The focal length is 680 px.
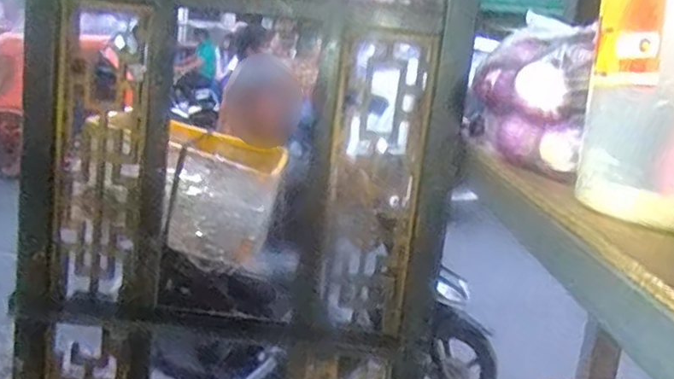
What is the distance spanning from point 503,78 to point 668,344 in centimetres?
35.9

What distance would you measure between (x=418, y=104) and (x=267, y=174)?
1.958 m

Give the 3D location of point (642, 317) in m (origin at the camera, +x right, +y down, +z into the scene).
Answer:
(0.156, 0.066, 0.359)

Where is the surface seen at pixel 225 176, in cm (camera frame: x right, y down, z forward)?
(-44.3, -5.2, 266.7)

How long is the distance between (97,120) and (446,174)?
0.459m

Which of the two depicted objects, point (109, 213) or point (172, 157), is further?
point (172, 157)

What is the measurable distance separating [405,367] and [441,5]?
480mm

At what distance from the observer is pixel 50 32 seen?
0.879m

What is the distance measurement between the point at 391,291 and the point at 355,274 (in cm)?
5.3

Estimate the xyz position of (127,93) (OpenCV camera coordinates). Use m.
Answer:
(-0.280, -0.129, 0.896)

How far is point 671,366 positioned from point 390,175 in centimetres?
59.9

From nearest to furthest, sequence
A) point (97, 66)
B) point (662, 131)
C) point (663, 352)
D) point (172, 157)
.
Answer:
point (663, 352) → point (662, 131) → point (97, 66) → point (172, 157)

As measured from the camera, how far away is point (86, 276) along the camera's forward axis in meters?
0.927

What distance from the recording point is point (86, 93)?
2.816ft

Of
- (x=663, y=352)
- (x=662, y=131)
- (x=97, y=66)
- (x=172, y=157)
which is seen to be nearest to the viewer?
(x=663, y=352)

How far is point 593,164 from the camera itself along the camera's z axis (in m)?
0.501

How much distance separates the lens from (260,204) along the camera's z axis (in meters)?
2.802

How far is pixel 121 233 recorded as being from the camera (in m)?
0.929

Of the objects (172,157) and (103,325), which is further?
(172,157)

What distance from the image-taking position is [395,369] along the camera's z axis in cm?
93.9

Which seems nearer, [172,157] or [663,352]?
[663,352]

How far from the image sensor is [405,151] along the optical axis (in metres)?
0.901

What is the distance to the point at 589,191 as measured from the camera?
1.652 feet
